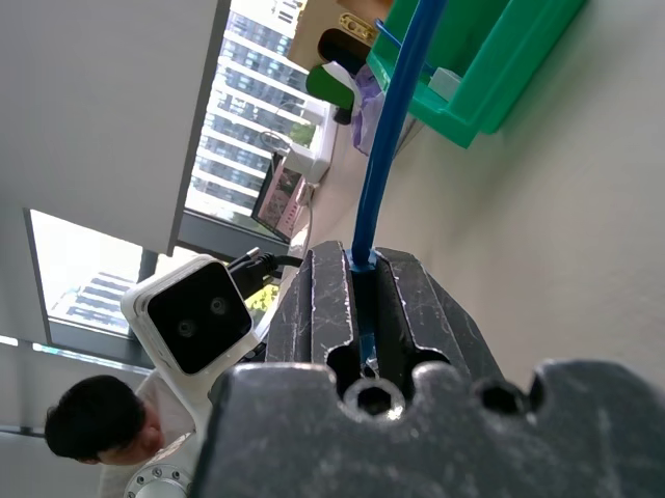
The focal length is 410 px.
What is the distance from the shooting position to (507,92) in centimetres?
25.2

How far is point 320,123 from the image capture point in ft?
2.602

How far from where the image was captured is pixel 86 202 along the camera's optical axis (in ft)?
3.455

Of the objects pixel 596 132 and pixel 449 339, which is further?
pixel 596 132

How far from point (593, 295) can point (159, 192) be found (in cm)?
100.3

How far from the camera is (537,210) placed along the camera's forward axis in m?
0.221

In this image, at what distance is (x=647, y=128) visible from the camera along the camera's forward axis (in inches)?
6.78

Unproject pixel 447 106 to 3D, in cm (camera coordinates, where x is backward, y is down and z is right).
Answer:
(-26.5, -9.2, 8.0)

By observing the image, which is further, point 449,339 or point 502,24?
point 502,24

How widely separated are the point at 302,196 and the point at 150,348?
630 millimetres

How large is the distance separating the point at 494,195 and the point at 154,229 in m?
1.021

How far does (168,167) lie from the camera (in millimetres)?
962

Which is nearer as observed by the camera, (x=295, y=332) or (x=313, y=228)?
(x=295, y=332)

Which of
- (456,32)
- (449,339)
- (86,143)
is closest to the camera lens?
(449,339)

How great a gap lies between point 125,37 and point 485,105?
2.461 feet

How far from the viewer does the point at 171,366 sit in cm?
18.8

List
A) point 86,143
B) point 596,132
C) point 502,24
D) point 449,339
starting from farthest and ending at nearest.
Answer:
point 86,143
point 502,24
point 596,132
point 449,339

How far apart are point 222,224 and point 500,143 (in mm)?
1047

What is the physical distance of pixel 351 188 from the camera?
577mm

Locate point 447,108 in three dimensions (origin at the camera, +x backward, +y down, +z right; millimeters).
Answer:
(-264, -91, 80)

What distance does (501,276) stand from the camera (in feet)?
0.759

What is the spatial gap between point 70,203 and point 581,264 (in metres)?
1.167

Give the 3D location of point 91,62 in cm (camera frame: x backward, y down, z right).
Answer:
(-79.4, -36.1, -44.5)
